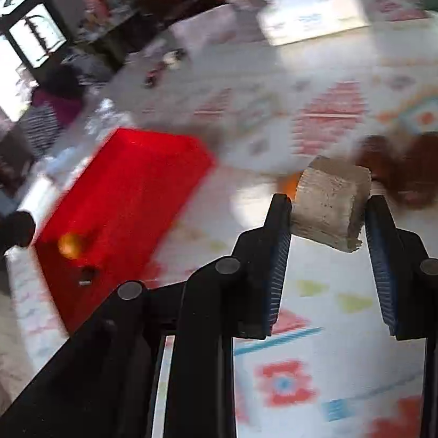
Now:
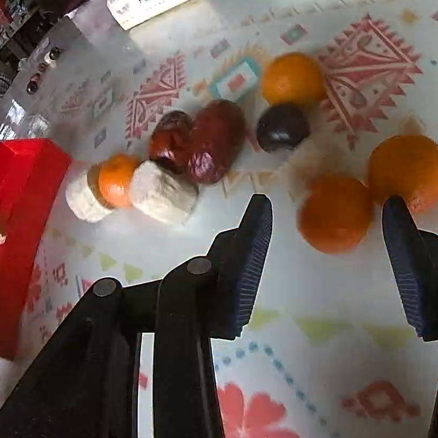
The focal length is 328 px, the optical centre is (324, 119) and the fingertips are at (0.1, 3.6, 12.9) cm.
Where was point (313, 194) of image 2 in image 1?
out of view
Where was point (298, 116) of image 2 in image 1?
out of view
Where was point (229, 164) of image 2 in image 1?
[435, 193]
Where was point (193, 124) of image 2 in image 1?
[404, 152]
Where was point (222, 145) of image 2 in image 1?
out of view
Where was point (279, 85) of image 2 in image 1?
out of view
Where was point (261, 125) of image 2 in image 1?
out of view
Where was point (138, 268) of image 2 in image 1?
[321, 284]
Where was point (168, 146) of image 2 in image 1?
[379, 169]
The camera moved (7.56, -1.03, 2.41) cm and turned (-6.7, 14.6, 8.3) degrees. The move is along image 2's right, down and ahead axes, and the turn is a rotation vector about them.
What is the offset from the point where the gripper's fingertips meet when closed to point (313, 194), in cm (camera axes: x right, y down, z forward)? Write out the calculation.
Match in image 1: out of view, so can't triangulate
Estimated depth ≈ 12.8 cm
Right of the camera = (x − centre x) × depth ÷ focal length = (313 − 324) × 12.8 ÷ 328 = -0.4 cm
Down from the camera = (y − centre y) × depth ÷ focal length = (194 − 119) × 12.8 ÷ 328 = 2.9 cm
Offset = (right, down, depth) − fingertips = (-0.4, 2.9, 12.8) − (0.1, 3.6, 12.9) = (-0.5, -0.7, -0.1) cm
Is that point where the fingertips would close? yes
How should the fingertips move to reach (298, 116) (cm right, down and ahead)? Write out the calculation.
Match in image 1: out of view, so can't triangulate
Estimated depth ≈ 16.5 cm
Right of the camera = (x − centre x) × depth ÷ focal length = (298 − 324) × 16.5 ÷ 328 = -1.3 cm
Down from the camera = (y − centre y) × depth ÷ focal length = (116 − 119) × 16.5 ÷ 328 = -0.2 cm
Offset = (right, down, depth) − fingertips = (-1.3, -0.2, 16.5) − (0.1, 3.6, 12.9) = (-1.4, -3.8, 3.6) cm
Is that point where the fingertips would close? no
